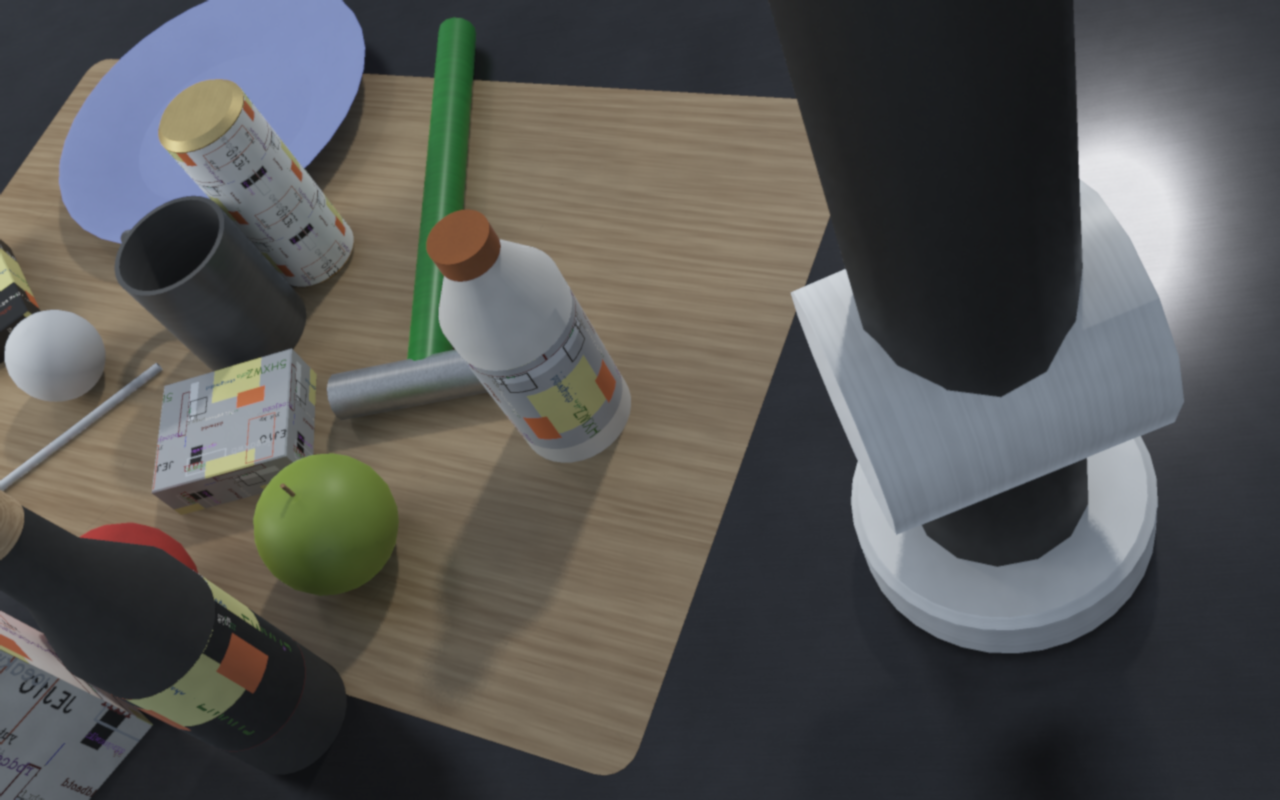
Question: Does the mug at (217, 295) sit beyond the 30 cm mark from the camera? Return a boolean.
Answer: true

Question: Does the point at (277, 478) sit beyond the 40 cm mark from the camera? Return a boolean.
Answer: true

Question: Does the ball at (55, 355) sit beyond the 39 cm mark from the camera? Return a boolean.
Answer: true

